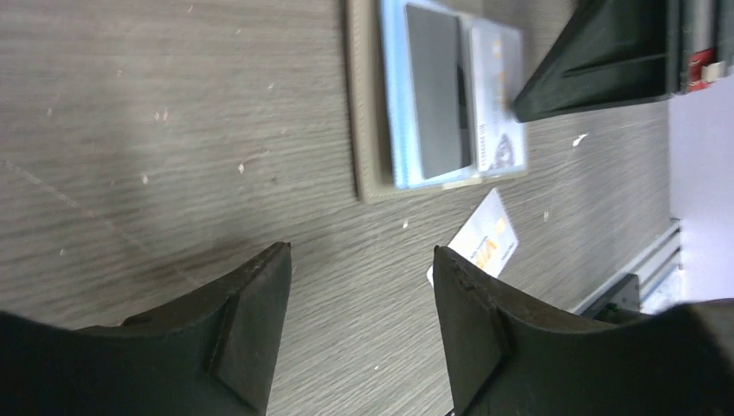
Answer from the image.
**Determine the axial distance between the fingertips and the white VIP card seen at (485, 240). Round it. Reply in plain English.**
Roughly 6 cm.

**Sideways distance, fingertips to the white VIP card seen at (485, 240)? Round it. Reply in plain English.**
8 cm right, more or less.

